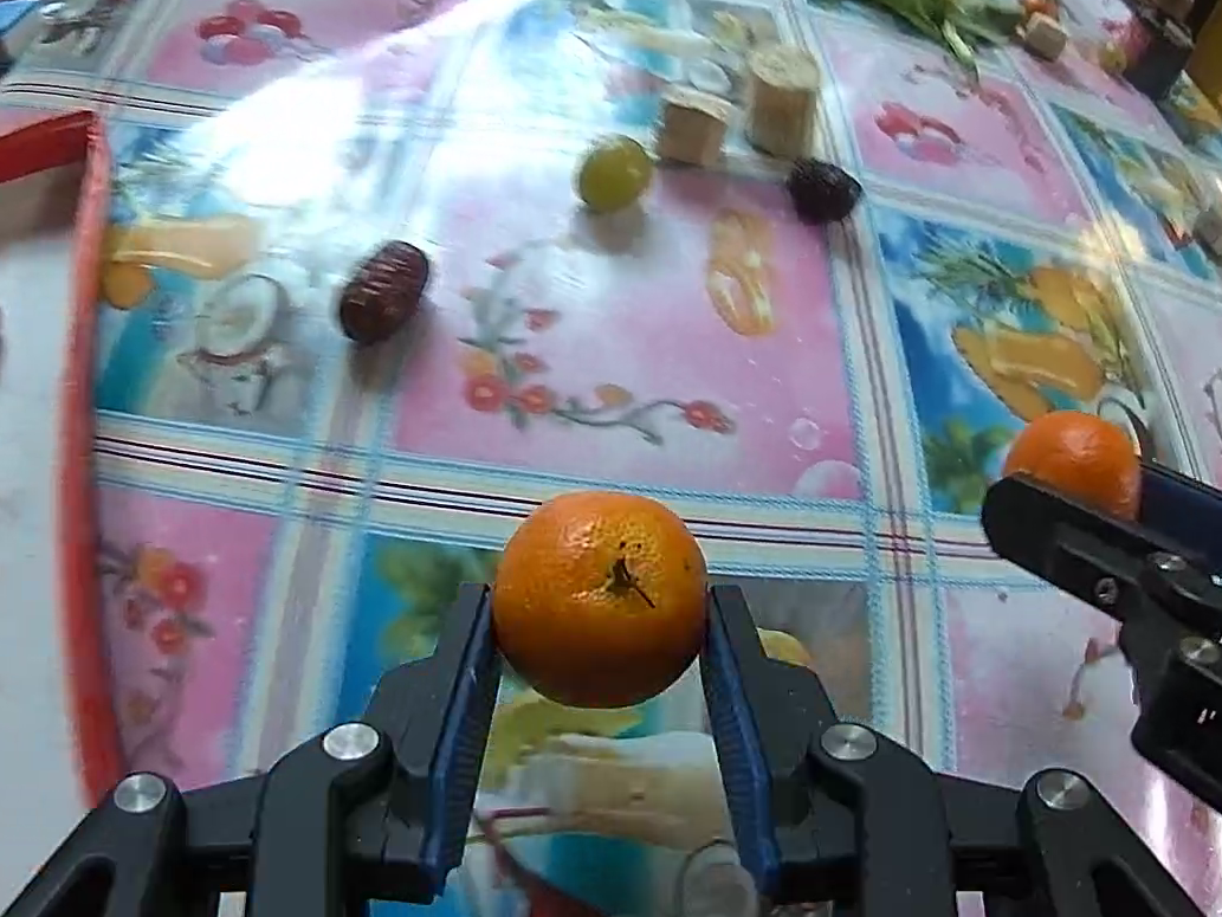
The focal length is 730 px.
Counting sideways only, which of the wrinkled red date or the green grape seen at 615,173 sits farther from the right side of the frame?
(a) the wrinkled red date (b) the green grape
(a) the wrinkled red date
Does the wrinkled red date fall inside the right half of the frame?
(a) yes (b) no
(b) no
Which way, rightward or leftward in the camera's view, must the orange seen at 600,601 be slid to knock into the dark plum?
(a) rightward (b) leftward
(a) rightward
Which way do you tap the green grape seen at 615,173, left or right in this view, to open the gap between it and the dark plum?
(a) left (b) right
(a) left
Pushing the red-rimmed tray seen at 83,279 from its left side in the image, would it travel toward the edge or the middle of the photo?
(a) the middle (b) the edge
(a) the middle
